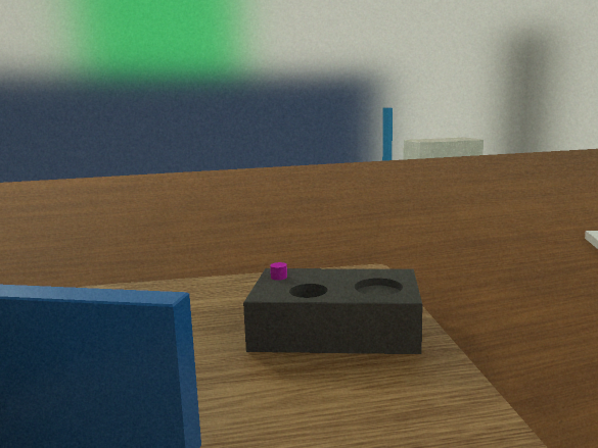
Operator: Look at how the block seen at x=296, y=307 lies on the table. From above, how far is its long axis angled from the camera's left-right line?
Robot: ~8°.
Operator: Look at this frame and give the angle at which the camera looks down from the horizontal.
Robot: ~14°.
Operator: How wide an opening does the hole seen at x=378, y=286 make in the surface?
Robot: ~3.1 cm.
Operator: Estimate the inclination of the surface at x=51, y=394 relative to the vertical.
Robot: ~0°.
